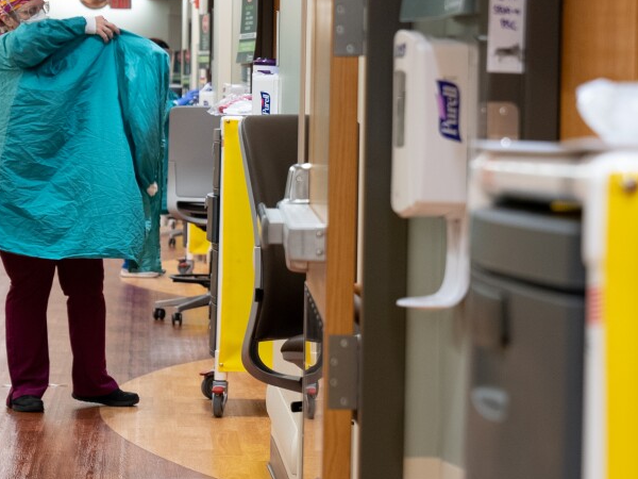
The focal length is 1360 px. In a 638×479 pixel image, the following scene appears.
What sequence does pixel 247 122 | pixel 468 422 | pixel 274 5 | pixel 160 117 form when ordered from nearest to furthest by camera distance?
1. pixel 468 422
2. pixel 247 122
3. pixel 160 117
4. pixel 274 5

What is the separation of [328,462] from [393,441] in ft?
0.38

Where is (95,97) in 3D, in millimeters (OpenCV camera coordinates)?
(-841, -536, 5196)

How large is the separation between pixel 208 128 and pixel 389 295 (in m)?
5.34

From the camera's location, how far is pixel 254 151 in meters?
3.76

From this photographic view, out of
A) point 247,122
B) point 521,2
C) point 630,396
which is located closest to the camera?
point 630,396

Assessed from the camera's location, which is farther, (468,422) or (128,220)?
(128,220)

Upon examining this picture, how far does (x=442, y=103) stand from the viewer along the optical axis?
1.86 meters

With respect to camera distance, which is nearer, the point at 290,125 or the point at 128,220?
the point at 290,125

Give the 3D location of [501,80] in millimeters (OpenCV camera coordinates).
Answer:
(252, -220, 1859)

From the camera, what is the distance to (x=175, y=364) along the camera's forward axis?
21.0ft

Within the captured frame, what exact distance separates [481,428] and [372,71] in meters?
1.09

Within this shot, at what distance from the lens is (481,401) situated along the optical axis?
1.03m

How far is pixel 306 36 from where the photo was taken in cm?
289

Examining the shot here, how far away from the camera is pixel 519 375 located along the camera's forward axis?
3.20 ft

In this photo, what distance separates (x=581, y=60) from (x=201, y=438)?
11.3 ft

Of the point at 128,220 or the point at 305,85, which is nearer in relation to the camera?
the point at 305,85

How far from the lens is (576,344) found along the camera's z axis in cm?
92

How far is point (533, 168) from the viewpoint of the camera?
988 millimetres

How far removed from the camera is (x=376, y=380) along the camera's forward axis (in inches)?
83.6

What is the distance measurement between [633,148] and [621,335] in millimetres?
142

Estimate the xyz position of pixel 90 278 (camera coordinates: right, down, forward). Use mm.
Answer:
(-880, 149, 5363)

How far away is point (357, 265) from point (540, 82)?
56cm
